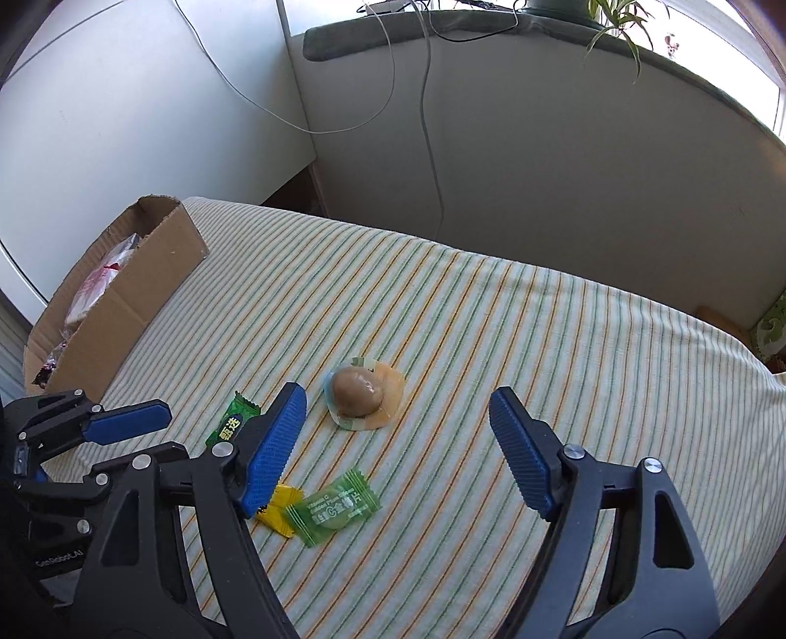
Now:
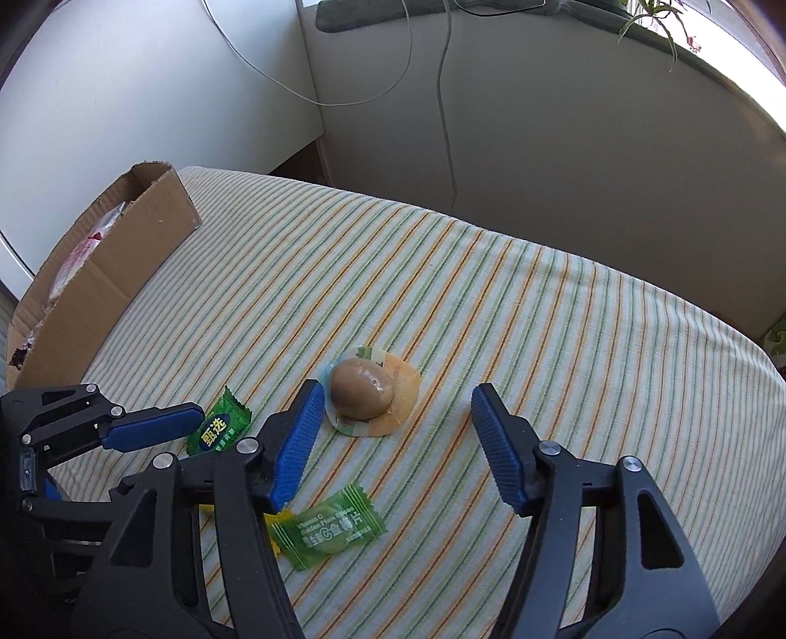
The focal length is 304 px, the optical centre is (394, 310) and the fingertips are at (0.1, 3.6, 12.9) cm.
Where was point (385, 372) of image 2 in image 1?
[376, 377]
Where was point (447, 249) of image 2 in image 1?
[427, 271]
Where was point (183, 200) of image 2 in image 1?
[192, 233]
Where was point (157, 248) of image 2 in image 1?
[170, 276]
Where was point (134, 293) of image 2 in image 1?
[151, 317]
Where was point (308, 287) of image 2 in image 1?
[309, 309]
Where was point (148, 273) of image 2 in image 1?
[163, 299]
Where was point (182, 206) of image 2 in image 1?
[192, 238]
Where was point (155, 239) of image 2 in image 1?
[168, 268]
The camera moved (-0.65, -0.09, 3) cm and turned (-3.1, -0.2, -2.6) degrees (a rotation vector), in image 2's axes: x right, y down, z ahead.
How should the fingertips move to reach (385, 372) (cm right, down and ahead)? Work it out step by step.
In image 1: (376, 377)
Lens distortion: small
Corrected for the turn = (376, 377) rotated by (3.1, 0.2, 2.6) degrees = (375, 359)
Shift in y = 359 − 372 = -13 px
Pixels from centre = 359 − 310 = 49 px
Depth = (focal length × move down − pixels from centre × move ahead) / shift = (304 × (-0.09) − 49 × 3) / (-13) = (-27.36 − 147) / (-13) = -174.36 / (-13) = 13.4 cm
Right of the camera = (x − centre x) × depth / focal length = (385 − 394) × 13.4 / 304 = -0.4 cm
Down from the camera = (y − centre y) × depth / focal length = (372 − 310) × 13.4 / 304 = 2.7 cm
Offset = (right, down, depth) − fingertips = (-0.4, 2.7, 13.4) − (0.1, 3.6, 12.9) = (-0.5, -0.9, 0.5) cm
Between the fingers? maybe
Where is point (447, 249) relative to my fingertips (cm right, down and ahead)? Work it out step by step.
In image 1: (427, 271)
Lens distortion: small
Corrected for the turn = (427, 271) rotated by (3.1, 0.2, 2.6) degrees = (430, 256)
Shift in x = 430 − 447 = -17 px
Pixels from centre = 430 − 394 = 36 px
Depth = (focal length × move right − pixels from centre × move ahead) / shift = (304 × (-0.65) − 36 × 3) / (-17) = (-197.6 − 108) / (-17) = -305.6 / (-17) = 18.0 cm
Right of the camera = (x − centre x) × depth / focal length = (447 − 394) × 18.0 / 304 = 3.1 cm
Down from the camera = (y − centre y) × depth / focal length = (249 − 310) × 18.0 / 304 = -3.6 cm
Offset = (right, down, depth) − fingertips = (3.1, -3.6, 18.0) − (0.1, 3.6, 12.9) = (3.0, -7.2, 5.1) cm
Between the fingers? no
